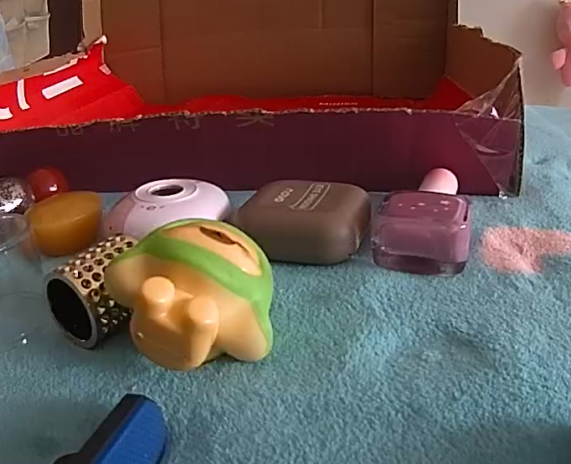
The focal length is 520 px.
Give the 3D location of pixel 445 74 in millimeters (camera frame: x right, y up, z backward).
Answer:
(144, 148, -444)

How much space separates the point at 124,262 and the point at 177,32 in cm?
41.3

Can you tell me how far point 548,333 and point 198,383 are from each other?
0.100 m

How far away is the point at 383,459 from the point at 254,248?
0.209 ft

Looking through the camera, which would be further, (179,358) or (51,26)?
(51,26)

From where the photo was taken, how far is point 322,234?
0.179 m

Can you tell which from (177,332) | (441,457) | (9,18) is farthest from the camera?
(9,18)

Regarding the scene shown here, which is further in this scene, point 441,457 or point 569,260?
point 569,260

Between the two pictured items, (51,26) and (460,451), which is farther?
(51,26)

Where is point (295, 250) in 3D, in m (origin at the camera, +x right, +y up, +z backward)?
(0.003, -0.006, -0.183)

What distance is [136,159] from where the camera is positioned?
10.12 inches

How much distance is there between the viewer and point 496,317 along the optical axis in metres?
0.143

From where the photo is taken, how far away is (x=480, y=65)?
292 millimetres

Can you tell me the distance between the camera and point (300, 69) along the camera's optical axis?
475 mm

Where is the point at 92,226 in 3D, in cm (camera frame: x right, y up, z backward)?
(-8.3, 0.3, -20.8)

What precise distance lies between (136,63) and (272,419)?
0.465 m

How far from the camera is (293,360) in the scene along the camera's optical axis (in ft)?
0.442

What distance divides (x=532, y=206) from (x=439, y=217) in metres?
0.080

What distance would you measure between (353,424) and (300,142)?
15.4 cm

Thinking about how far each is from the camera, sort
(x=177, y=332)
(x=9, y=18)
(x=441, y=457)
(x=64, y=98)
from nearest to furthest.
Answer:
(x=441, y=457)
(x=177, y=332)
(x=64, y=98)
(x=9, y=18)

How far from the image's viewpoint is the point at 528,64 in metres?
1.165

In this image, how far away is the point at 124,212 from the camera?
187 mm

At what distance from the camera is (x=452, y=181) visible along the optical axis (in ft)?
0.738
